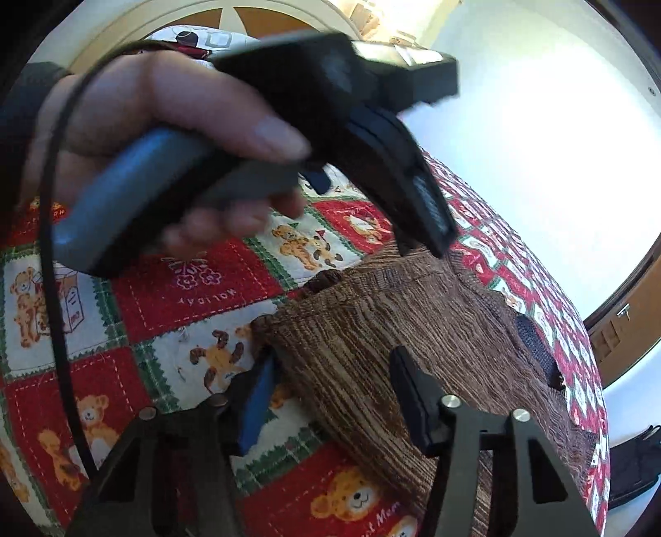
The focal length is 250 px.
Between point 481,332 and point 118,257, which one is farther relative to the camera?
point 481,332

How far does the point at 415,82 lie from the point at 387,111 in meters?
0.030

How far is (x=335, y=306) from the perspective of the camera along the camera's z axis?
0.138 metres

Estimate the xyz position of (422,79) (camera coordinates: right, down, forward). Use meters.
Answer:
(0.040, -0.093, 0.082)

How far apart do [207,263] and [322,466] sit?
12.5 cm

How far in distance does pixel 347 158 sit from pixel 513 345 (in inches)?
9.59

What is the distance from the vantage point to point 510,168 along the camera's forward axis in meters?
1.536

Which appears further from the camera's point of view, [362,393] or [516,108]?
[516,108]

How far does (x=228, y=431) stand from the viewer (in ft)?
0.206

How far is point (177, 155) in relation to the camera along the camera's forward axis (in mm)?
64

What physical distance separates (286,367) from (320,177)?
0.171 metres

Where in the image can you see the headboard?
[123,29]

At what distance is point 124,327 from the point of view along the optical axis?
0.090 m

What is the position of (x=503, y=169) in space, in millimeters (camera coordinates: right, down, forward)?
(1400, -945, 1577)

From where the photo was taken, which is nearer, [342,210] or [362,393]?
[362,393]

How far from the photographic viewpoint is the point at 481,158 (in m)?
1.669

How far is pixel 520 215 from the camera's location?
1.605m

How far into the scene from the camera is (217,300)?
127mm
